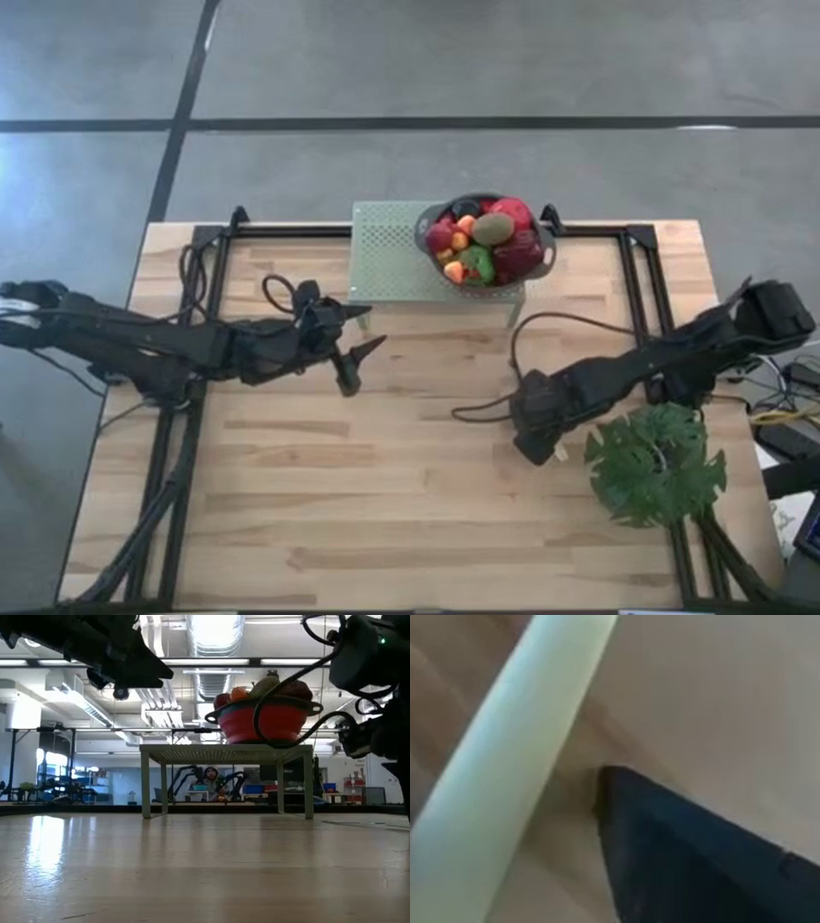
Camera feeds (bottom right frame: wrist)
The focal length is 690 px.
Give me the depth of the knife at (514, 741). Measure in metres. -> 0.099m.
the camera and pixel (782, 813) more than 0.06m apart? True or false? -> True.
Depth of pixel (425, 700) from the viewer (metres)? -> 0.101m.
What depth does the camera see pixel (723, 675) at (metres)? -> 0.109m.
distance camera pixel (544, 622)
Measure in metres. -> 0.096m.
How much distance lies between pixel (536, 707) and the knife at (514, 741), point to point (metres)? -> 0.006m.
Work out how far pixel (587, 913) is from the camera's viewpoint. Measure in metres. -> 0.119m.
